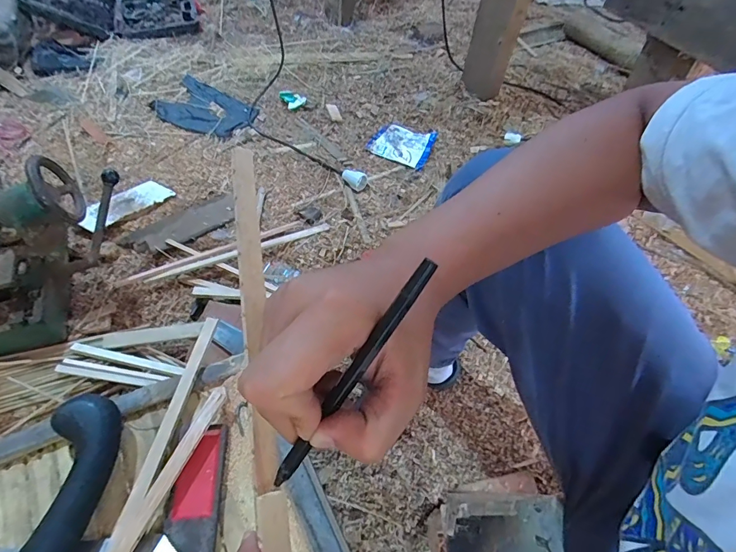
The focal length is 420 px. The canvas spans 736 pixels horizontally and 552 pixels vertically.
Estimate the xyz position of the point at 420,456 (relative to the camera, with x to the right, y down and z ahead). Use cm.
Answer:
(9.2, 31.7, 73.1)

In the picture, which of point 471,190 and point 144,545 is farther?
point 144,545

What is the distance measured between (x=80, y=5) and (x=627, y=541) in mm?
2103

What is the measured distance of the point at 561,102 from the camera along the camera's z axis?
1.280 m

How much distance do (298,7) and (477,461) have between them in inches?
70.51

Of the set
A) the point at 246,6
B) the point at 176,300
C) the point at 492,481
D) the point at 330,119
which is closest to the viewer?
the point at 492,481

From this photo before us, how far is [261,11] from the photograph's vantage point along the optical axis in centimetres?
169.0

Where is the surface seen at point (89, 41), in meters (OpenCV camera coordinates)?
(-0.981, -0.824, 1.464)

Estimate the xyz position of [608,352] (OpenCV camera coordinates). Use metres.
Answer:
(0.214, 0.068, 0.371)

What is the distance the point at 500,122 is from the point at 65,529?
127.1 cm

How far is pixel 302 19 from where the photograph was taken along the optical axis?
1.635 metres

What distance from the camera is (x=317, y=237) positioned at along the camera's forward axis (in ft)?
3.318

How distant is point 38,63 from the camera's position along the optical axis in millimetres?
1349

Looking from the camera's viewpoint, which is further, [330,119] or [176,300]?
[330,119]

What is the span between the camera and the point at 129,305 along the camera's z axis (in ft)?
2.757

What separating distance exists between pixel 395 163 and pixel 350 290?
3.385 ft

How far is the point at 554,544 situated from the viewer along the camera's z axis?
49.9 cm

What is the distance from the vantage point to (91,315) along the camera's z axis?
2.591 feet

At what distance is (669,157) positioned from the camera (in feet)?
0.925

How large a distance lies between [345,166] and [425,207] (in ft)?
0.836

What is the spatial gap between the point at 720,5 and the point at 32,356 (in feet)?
4.366

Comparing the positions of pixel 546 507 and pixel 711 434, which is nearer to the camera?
pixel 711 434

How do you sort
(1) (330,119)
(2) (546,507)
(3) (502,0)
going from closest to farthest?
(2) (546,507)
(3) (502,0)
(1) (330,119)
